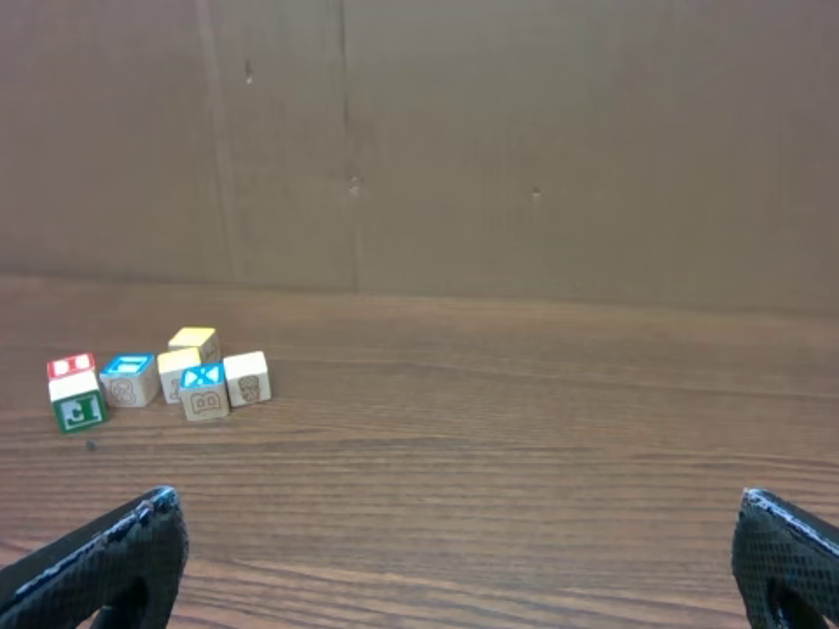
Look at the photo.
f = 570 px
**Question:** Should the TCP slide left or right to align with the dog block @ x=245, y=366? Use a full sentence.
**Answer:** Relative to my fingers, the dog block @ x=245, y=366 is on my left.

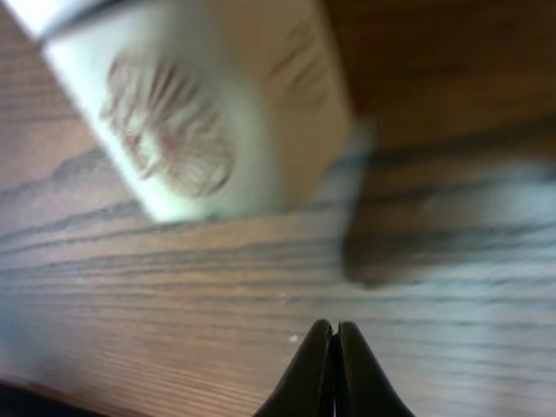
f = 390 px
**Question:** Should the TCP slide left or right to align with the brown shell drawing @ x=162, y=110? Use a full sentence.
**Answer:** Relative to my fingers, the brown shell drawing @ x=162, y=110 is on my left.

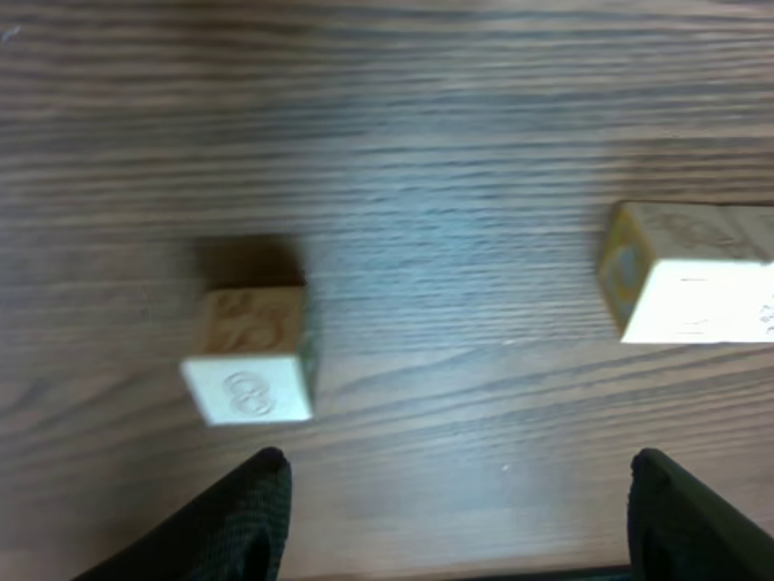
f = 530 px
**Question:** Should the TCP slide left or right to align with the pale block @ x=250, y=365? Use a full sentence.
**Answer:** Relative to my fingers, the pale block @ x=250, y=365 is on my left.

